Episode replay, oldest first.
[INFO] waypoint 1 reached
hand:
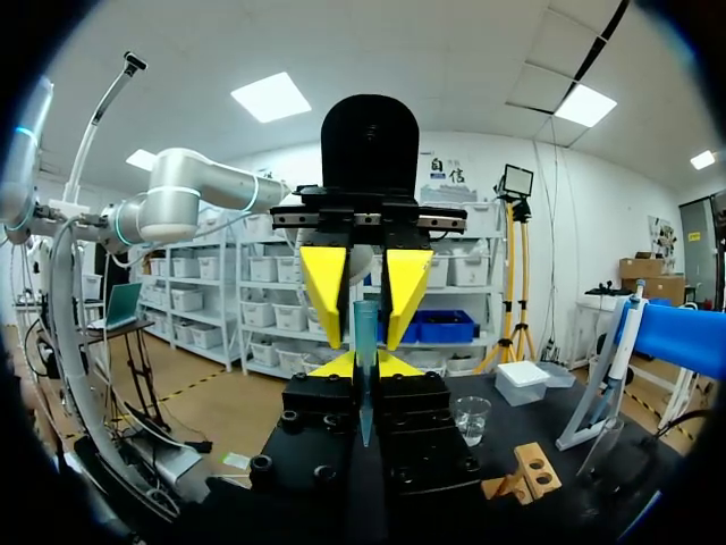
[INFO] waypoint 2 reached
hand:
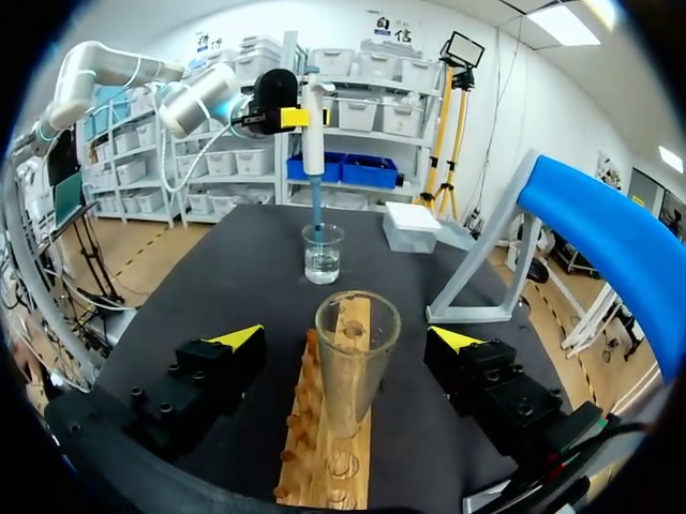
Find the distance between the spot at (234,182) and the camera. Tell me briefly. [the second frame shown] Roughly 2.01 metres from the viewpoint.
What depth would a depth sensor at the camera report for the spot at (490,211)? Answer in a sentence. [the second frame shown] It's roughly 2.29 metres from the lens.
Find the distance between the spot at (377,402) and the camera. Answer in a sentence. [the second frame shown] It's roughly 0.21 metres from the lens.
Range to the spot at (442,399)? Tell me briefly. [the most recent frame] Somewhere near 0.21 metres.
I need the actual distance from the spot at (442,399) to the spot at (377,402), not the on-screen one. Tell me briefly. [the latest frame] About 0.08 metres.
